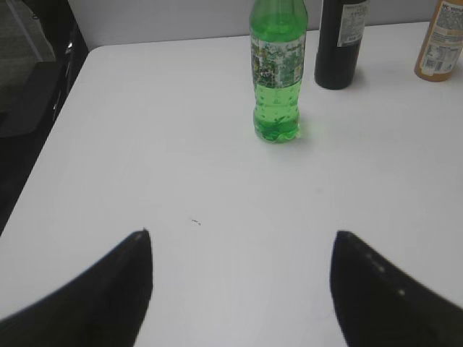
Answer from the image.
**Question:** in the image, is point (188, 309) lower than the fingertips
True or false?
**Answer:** true

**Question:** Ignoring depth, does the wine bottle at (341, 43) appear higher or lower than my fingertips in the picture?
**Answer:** higher

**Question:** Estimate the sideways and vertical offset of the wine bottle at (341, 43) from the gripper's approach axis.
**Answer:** right: 14.3 cm, up: 5.6 cm

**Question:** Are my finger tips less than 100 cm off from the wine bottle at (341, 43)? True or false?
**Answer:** true

